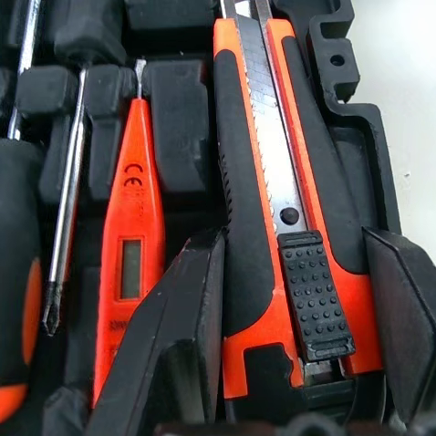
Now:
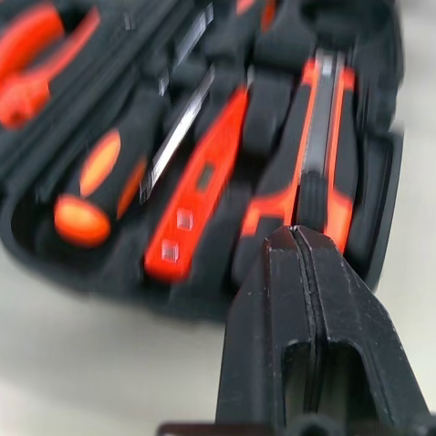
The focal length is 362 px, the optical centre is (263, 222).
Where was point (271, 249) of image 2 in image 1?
on the gripper
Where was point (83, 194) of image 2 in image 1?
out of view
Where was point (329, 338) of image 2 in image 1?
on the gripper
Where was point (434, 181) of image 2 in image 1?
[421, 139]
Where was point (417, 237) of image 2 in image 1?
[423, 229]
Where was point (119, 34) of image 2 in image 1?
out of view
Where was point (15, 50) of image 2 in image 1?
out of view
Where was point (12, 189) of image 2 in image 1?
out of view
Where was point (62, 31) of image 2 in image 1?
out of view
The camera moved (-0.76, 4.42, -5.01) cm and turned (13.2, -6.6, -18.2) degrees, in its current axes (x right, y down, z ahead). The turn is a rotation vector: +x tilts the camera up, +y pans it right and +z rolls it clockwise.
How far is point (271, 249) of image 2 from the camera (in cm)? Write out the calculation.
Same point in image 1: it moves with the camera, so can't triangulate
Depth by eye ≈ 7.6 cm
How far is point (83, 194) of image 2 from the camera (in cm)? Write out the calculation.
Same point in image 1: out of view, so can't triangulate
Depth by eye ≈ 14.0 cm
